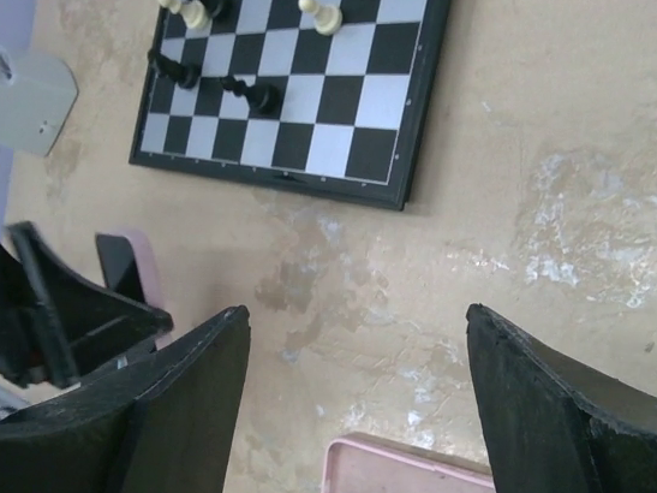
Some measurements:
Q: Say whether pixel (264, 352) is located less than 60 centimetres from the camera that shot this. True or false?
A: true
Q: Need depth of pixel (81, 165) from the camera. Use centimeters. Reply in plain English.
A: The distance between the lens and pixel (81, 165) is 62.1 centimetres.
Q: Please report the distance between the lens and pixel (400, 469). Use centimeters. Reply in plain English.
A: Pixel (400, 469) sits 32.9 centimetres from the camera.
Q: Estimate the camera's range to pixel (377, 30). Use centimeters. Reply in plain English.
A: Relative to the camera, pixel (377, 30) sits at a depth of 35.1 centimetres.
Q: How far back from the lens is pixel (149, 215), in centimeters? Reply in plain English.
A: The range from the camera to pixel (149, 215) is 52.7 centimetres.
